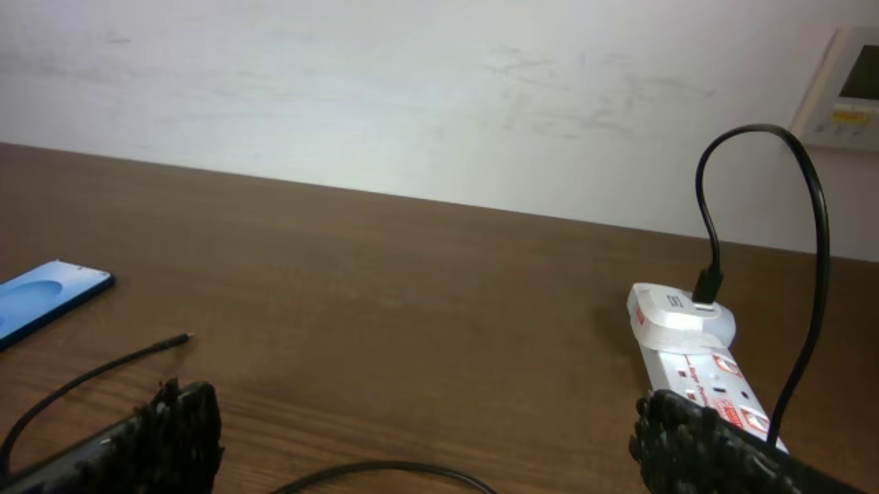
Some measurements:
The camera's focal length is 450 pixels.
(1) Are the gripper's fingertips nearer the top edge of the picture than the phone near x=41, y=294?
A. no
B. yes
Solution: A
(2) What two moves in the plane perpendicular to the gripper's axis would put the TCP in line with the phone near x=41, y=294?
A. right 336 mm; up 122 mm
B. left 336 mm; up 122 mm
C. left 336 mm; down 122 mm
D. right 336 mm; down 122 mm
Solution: C
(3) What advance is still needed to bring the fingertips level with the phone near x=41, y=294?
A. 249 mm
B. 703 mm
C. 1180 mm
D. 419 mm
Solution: A
